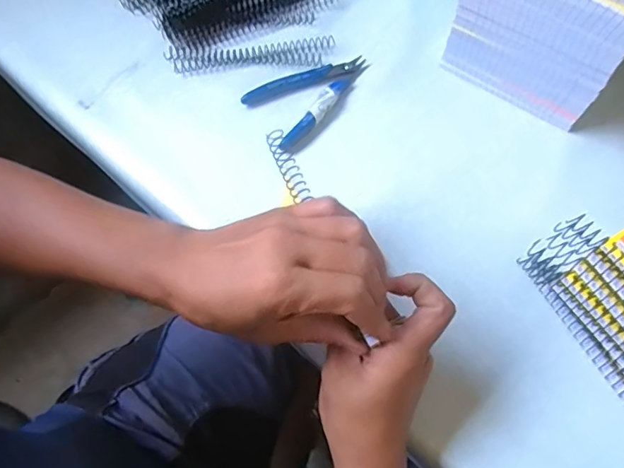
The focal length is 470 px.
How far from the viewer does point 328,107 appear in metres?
0.426

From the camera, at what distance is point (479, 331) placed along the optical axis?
0.344 metres

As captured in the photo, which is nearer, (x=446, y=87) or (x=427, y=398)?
(x=427, y=398)

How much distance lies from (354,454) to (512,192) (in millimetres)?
246

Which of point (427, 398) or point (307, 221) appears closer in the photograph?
point (307, 221)

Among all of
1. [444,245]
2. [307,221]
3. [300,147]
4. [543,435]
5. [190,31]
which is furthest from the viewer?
[190,31]

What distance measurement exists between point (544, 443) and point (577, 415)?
30mm

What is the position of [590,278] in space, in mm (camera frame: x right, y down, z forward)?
(176, 28, 302)

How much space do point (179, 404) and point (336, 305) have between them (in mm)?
277

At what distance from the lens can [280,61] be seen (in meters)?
0.457

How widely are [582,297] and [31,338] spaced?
1.193 metres

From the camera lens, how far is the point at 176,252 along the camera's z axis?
0.862 ft

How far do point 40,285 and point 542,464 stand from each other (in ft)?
3.693

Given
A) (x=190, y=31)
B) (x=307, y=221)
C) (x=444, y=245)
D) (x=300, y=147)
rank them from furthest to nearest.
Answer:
1. (x=190, y=31)
2. (x=300, y=147)
3. (x=444, y=245)
4. (x=307, y=221)

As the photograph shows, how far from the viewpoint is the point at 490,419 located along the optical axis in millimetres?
315

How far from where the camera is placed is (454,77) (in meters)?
0.449

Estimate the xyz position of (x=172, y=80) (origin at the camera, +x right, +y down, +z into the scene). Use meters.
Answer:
(-0.134, -0.148, 0.455)

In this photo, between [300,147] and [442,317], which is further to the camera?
[300,147]

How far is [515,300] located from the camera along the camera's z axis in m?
0.351

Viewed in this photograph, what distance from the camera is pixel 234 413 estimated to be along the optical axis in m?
0.456

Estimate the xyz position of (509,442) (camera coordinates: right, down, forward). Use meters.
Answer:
(0.128, 0.135, 0.310)

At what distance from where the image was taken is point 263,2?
0.489 m

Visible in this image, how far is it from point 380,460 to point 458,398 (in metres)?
0.083
